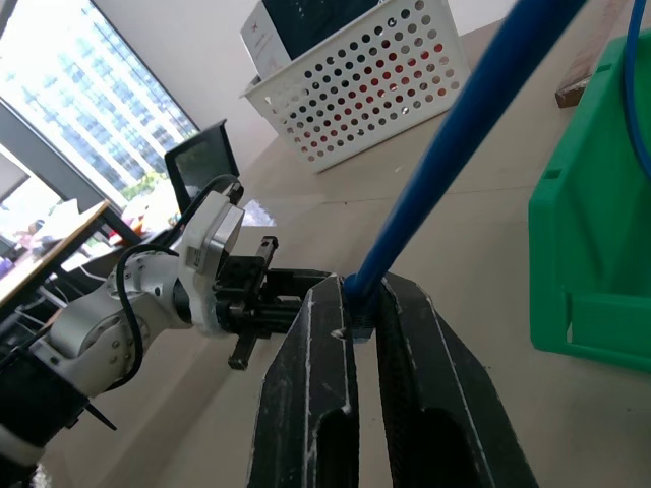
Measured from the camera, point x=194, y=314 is 28 centimetres away.
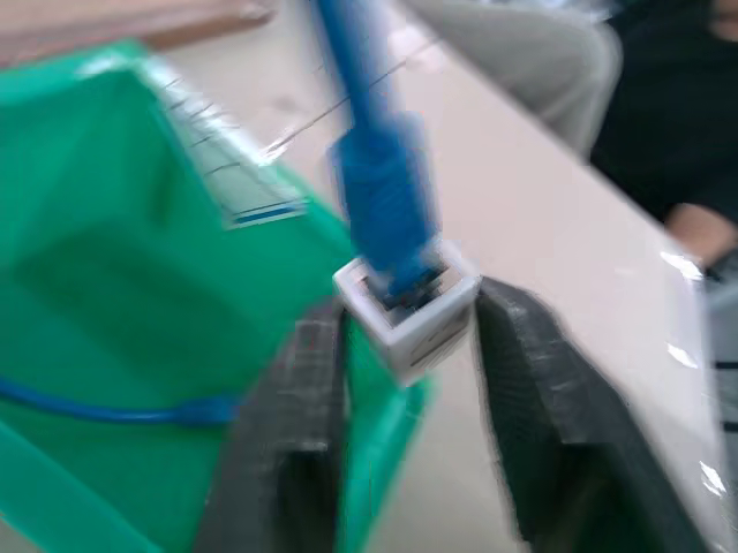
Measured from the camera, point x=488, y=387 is 8 centimetres away.
